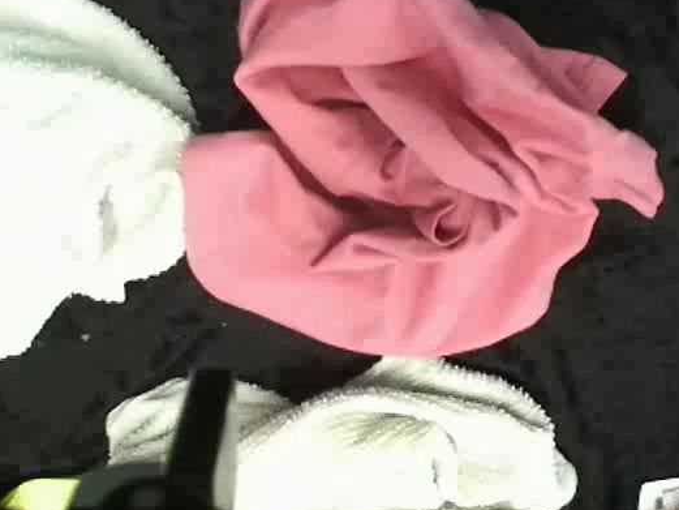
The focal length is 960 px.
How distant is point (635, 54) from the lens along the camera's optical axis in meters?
0.45

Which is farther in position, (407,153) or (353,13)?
(407,153)

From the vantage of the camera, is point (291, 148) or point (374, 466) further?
point (374, 466)

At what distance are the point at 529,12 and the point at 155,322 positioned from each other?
0.25 meters

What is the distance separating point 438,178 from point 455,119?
0.086 feet

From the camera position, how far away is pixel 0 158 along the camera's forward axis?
1.299 ft

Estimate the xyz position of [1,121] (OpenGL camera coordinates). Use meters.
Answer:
(-0.140, 0.055, -0.393)

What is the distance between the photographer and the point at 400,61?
40.0cm

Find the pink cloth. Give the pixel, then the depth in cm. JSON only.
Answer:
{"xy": [417, 149], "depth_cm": 39.7}

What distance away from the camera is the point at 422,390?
0.52 metres

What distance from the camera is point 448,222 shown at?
0.41 metres

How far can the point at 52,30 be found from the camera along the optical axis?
41.6 centimetres

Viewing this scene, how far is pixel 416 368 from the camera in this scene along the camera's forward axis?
0.52 m

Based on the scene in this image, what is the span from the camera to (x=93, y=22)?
420mm

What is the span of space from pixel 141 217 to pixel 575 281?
23.0cm

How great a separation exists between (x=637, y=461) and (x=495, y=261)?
189 mm

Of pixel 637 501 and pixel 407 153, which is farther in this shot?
pixel 637 501

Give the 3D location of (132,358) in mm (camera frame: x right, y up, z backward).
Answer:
(-115, -57, -525)
